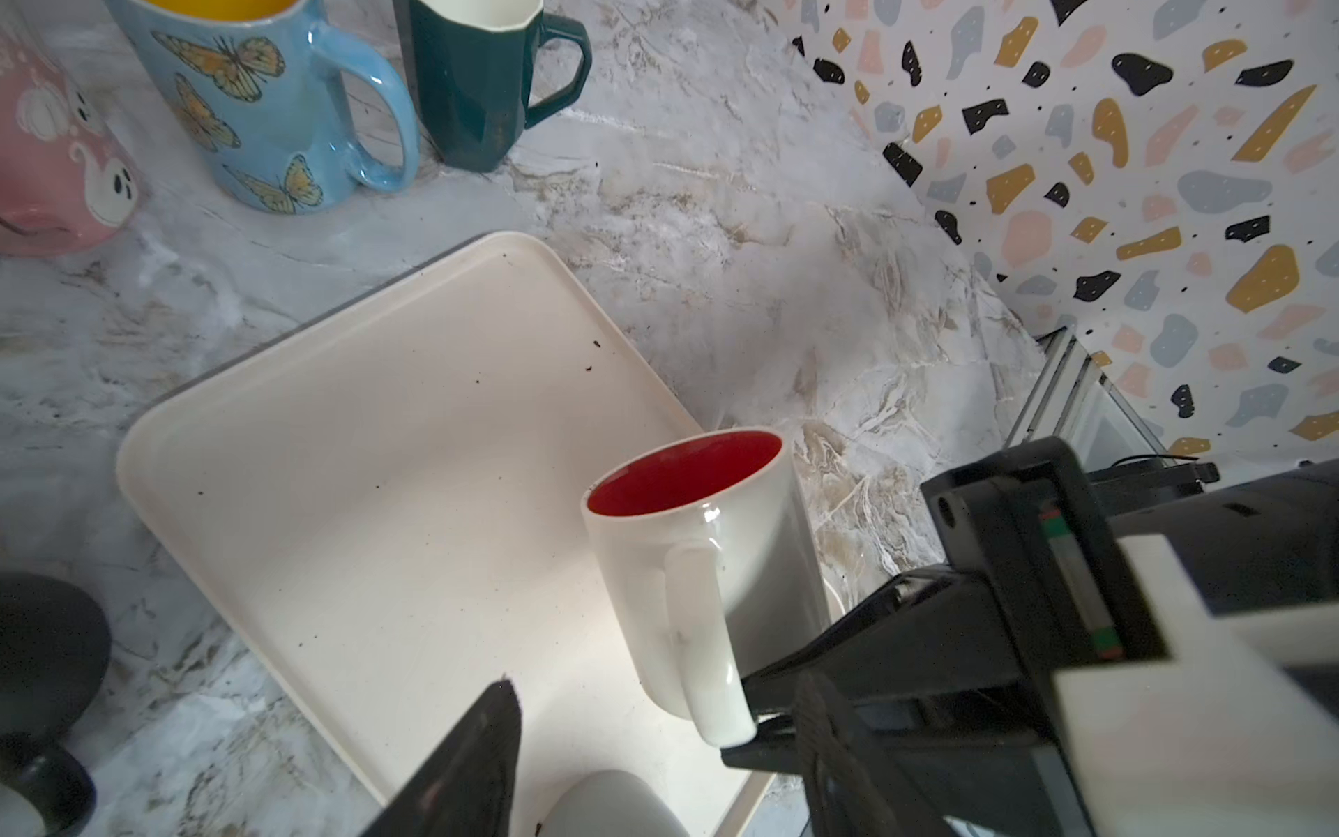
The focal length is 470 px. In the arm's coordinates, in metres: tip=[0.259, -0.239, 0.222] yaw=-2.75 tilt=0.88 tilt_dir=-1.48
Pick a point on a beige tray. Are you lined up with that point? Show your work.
Beige tray: pixel (360, 480)
Where the gripper would land if lowered straight down: (532, 661)
Gap right in the picture ≈ -0.106 m
Gap up in the picture ≈ 0.092 m
Picture right, in the arm's axes = (cos(yaw), sin(yaw)) = (cos(-2.75), sin(-2.75)) = (-0.924, -0.382)
Picture up, in the arm's axes = (-sin(yaw), cos(yaw)) = (0.382, -0.924)
Move = gap right * picture right + gap up * picture up = -0.106 * (-0.924, -0.382) + 0.092 * (0.382, -0.924) = (0.133, -0.045) m
Target = tip + move = (0.259, -0.239) + (0.133, -0.045) = (0.392, -0.284) m
Length of the move = sqrt(0.133^2 + (-0.045)^2) = 0.140 m
Lined up (within 0.02 m)? 0.140 >= 0.02, so no
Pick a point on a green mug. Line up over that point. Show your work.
Green mug: pixel (471, 44)
Where the gripper would land if lowered straight down: (532, 661)
Gap right in the picture ≈ -0.074 m
Gap up in the picture ≈ 0.303 m
Picture right, in the arm's axes = (cos(yaw), sin(yaw)) = (cos(-2.75), sin(-2.75)) = (-0.924, -0.382)
Picture up, in the arm's axes = (-sin(yaw), cos(yaw)) = (0.382, -0.924)
Move = gap right * picture right + gap up * picture up = -0.074 * (-0.924, -0.382) + 0.303 * (0.382, -0.924) = (0.184, -0.252) m
Target = tip + move = (0.259, -0.239) + (0.184, -0.252) = (0.443, -0.491) m
Length of the move = sqrt(0.184^2 + (-0.252)^2) = 0.312 m
Lined up to begin with (within 0.02 m)? 0.312 >= 0.02, so no
